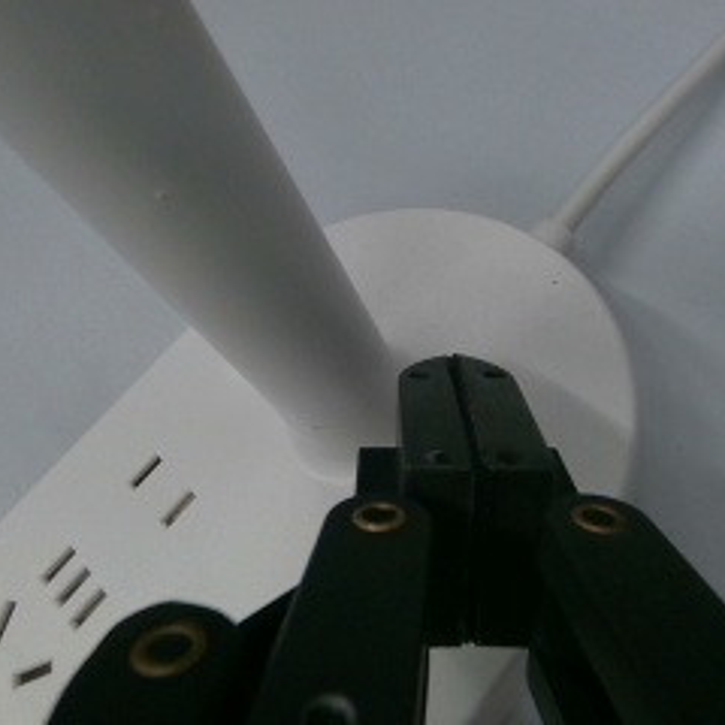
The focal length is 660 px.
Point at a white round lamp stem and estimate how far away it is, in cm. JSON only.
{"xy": [98, 83], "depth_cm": 5.6}
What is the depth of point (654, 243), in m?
0.161
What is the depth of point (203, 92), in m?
0.063
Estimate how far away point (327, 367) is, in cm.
9.8
